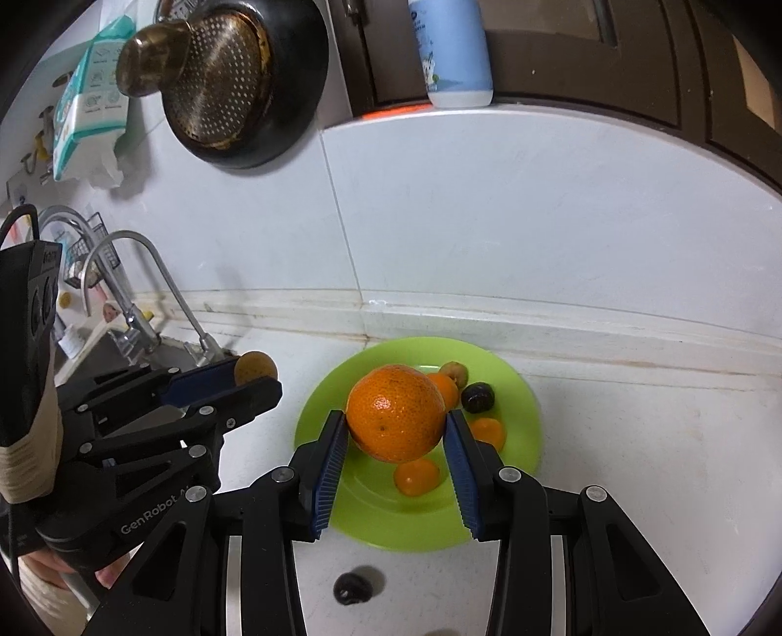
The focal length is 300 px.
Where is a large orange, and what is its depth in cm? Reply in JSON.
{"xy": [395, 409], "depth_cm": 10.7}
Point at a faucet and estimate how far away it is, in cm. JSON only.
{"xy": [213, 352], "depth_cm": 37.4}
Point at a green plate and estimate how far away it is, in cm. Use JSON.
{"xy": [373, 513], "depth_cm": 20.3}
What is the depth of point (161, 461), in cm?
7.6
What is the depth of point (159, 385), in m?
0.128
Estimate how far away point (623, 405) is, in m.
0.236
